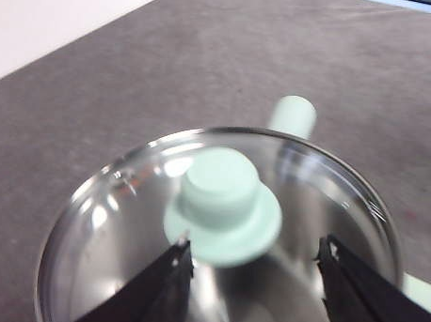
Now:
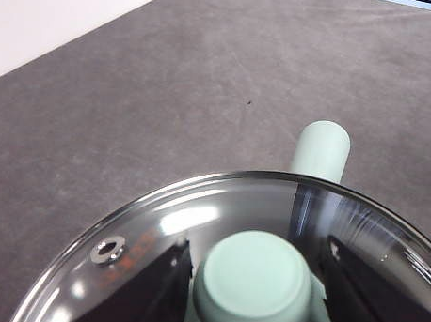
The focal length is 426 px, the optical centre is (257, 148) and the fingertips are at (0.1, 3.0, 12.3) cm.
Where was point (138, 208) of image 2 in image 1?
[143, 153]
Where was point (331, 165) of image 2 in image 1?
[298, 130]
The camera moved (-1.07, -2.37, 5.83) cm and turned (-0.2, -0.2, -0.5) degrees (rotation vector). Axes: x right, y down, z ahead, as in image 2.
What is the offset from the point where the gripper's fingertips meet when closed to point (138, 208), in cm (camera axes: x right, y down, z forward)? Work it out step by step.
Match in image 1: (143, 153)
Lens distortion: small
Without the rotation = (143, 153) rotated by (0.2, 0.2, 0.5) degrees = (145, 151)
Parallax in y = 151 - 208 = -57 px
Pixels from centre = 151 - 148 = 3 px
Depth = (focal length * move down - pixels from centre * move ahead) / parallax = (426 * (-2.37) - 3 * 5.83) / (-57) = (-1009.62 - 17.49) / (-57) = -1027.11 / (-57) = 18.0 cm
Right of the camera = (x - centre x) * depth / focal length = (138 - 257) * 18.0 / 426 = -5.0 cm
Down from the camera = (y - centre y) * depth / focal length = (208 - 148) * 18.0 / 426 = 2.5 cm
From the fingertips = (right, down, depth) - fingertips = (-5.0, 2.5, 18.0) - (0.1, 3.0, 12.3) = (-5.1, -0.5, 5.7) cm
Is that point where the fingertips would close? no
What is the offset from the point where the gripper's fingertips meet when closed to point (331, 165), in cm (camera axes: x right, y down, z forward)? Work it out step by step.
Match in image 1: (298, 130)
Lens distortion: small
Without the rotation = (298, 130) rotated by (0.2, 0.2, 0.5) degrees = (300, 129)
Parallax in y = 129 - 165 = -36 px
Pixels from centre = 129 - 148 = -19 px
Depth = (focal length * move down - pixels from centre * move ahead) / parallax = (426 * (-2.37) - (-19) * 5.83) / (-36) = (-1009.62 - (-110.77)) / (-36) = -898.85 / (-36) = 25.0 cm
Right of the camera = (x - centre x) * depth / focal length = (331 - 257) * 25.0 / 426 = 4.3 cm
Down from the camera = (y - centre y) * depth / focal length = (165 - 148) * 25.0 / 426 = 1.0 cm
From the fingertips = (right, down, depth) - fingertips = (4.3, 1.0, 25.0) - (0.1, 3.0, 12.3) = (4.2, -2.0, 12.7) cm
Is that point where the fingertips would close? no
